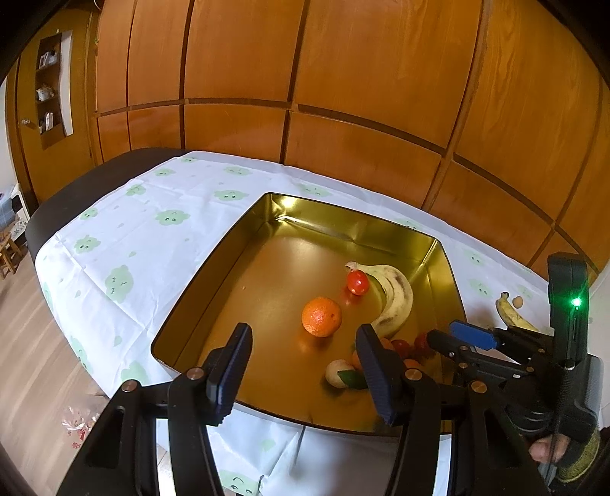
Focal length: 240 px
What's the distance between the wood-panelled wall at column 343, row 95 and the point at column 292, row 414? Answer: 565 millimetres
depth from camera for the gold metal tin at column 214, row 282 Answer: 240 millimetres
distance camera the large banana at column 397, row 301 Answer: 244 millimetres
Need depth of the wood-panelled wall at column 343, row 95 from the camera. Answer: 410 millimetres
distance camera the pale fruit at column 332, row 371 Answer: 185 millimetres
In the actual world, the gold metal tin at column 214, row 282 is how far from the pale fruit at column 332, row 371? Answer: 151 millimetres
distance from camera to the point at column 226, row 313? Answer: 235 millimetres
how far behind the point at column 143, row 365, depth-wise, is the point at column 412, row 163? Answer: 278 millimetres
